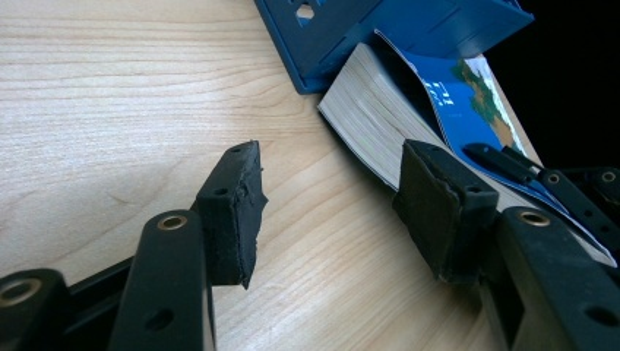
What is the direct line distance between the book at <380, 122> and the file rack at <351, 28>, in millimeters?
Best guess: 58 mm.
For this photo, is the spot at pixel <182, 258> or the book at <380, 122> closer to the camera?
Looks like the spot at pixel <182, 258>.
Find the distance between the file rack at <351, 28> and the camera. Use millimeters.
I'd estimate 172 mm.
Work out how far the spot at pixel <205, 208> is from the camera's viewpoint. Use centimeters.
Close to 7.6 cm.
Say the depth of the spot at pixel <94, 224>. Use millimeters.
It's about 119 mm away.
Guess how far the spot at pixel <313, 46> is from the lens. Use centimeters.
Close to 19.3 cm.
